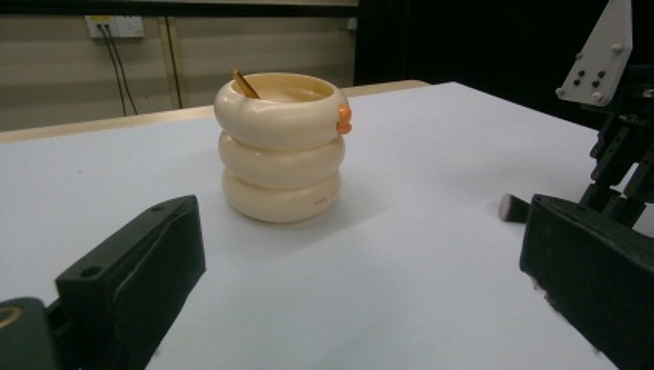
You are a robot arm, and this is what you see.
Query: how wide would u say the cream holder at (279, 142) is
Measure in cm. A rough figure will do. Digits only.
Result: 9
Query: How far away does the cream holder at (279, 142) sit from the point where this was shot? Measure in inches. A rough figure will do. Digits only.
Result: 9
